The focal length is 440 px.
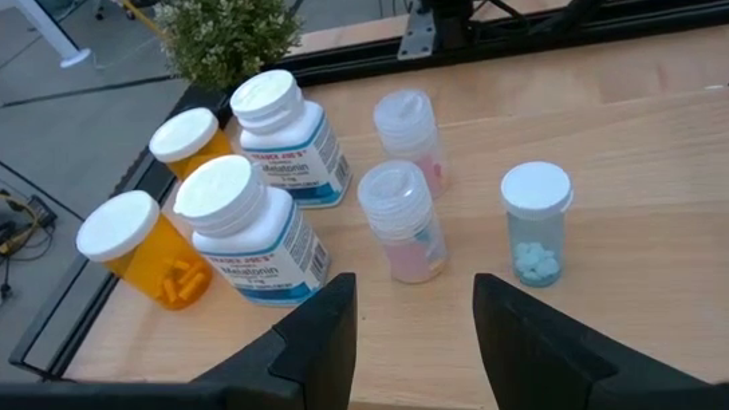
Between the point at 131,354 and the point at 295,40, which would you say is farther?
the point at 295,40

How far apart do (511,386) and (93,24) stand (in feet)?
18.243

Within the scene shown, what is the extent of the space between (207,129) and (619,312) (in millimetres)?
246

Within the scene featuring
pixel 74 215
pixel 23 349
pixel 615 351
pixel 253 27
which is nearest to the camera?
pixel 615 351

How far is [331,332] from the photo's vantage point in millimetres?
74

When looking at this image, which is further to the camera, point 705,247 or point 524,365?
point 705,247

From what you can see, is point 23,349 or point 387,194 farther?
point 23,349

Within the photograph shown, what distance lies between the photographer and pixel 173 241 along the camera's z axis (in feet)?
0.815

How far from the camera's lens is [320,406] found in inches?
2.68

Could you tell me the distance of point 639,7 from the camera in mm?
545

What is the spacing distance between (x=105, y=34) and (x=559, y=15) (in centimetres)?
478.1

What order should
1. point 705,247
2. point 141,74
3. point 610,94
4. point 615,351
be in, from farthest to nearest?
point 141,74 → point 610,94 → point 705,247 → point 615,351

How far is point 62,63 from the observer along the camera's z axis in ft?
13.161

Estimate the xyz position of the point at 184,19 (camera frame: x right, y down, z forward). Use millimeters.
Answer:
(-213, -219, 522)

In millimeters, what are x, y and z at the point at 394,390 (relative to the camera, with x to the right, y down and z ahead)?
(13, 83, 190)

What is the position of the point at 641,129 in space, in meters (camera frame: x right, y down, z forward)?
(0.161, -0.044, 0.249)

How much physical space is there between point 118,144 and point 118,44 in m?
1.762

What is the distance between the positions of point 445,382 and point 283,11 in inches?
20.18

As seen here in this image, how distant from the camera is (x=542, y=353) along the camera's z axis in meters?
0.069

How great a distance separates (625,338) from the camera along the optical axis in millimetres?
174

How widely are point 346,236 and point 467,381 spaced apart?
11.2cm

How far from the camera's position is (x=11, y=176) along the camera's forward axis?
281.4 centimetres

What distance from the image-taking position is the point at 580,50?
551 mm
